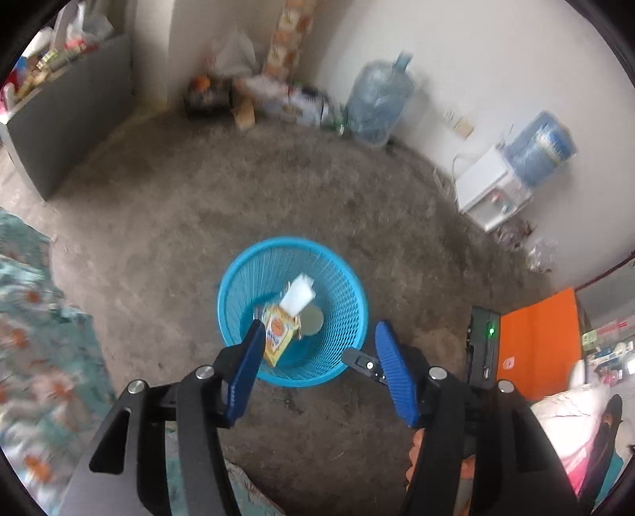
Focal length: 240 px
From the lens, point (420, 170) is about 44.2 inches away.
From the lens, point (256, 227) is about 26.4 inches away.
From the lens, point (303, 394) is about 20.9 inches away.
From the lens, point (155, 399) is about 2.5 inches away.
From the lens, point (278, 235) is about 26.9 inches away.
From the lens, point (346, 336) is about 17.4 inches away.
